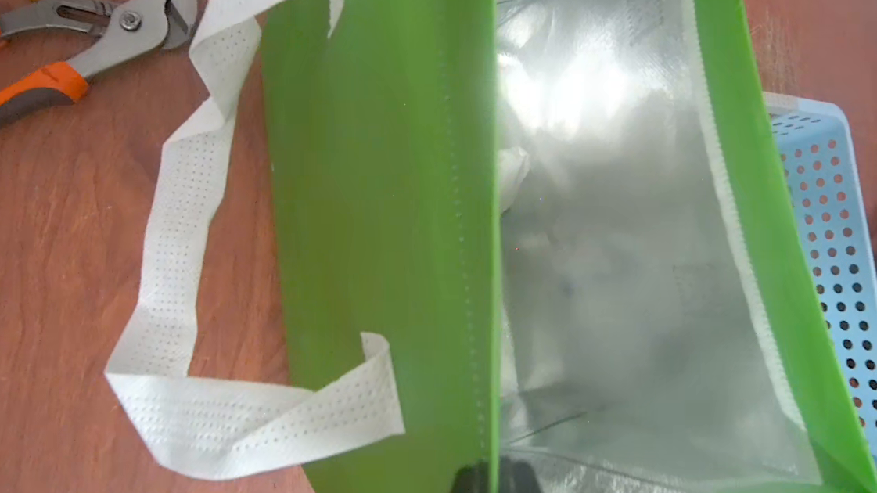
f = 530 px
the white strap at (220, 430) left/right from fingers:
left by 7.6 centimetres
the white strap at (220, 430) depth along approach from fingertips:
3.8 centimetres
